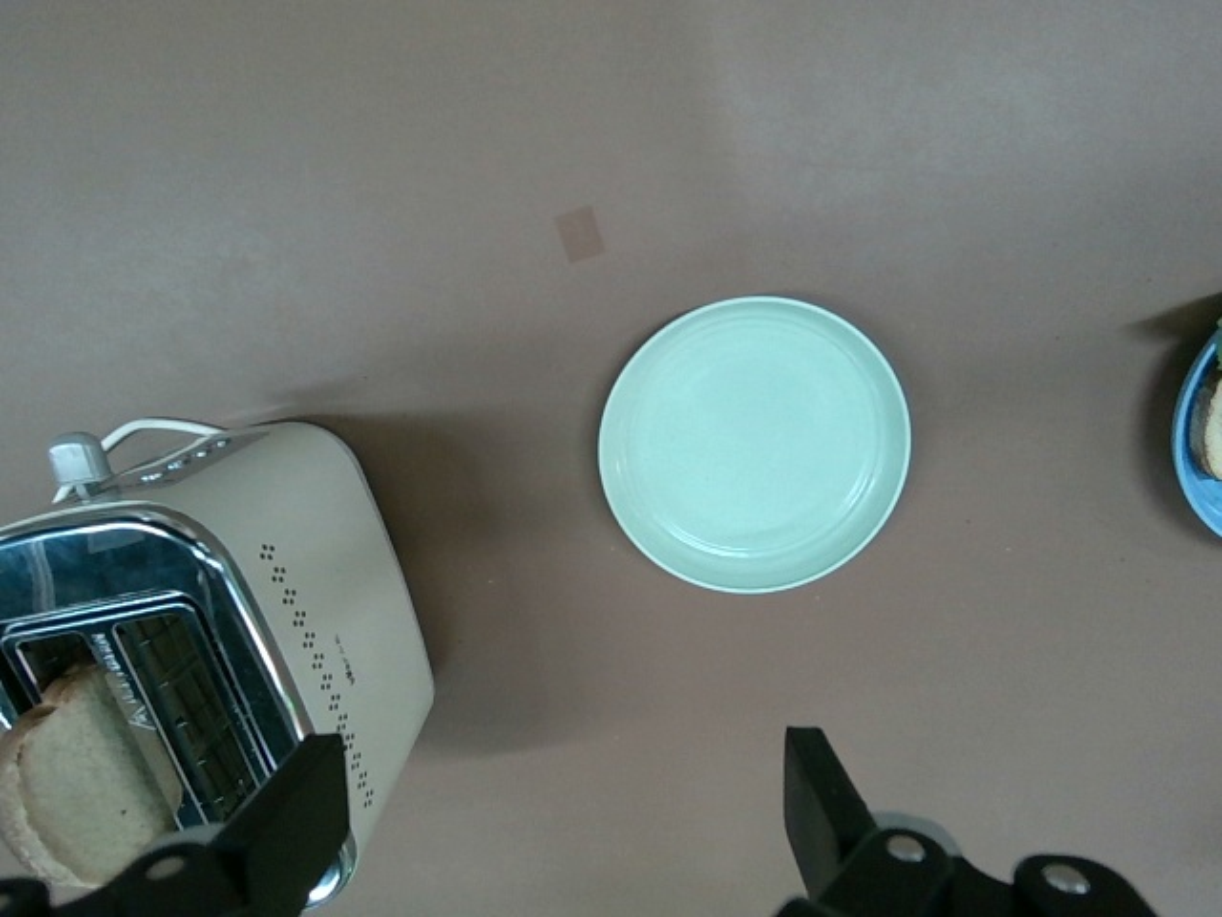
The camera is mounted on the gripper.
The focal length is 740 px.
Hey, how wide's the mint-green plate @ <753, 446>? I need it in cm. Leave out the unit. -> 20.2
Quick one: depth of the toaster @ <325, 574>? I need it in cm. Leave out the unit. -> 42.2
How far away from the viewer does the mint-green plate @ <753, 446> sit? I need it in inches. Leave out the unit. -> 19.4
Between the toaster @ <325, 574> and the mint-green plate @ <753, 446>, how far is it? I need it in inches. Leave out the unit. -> 10.9
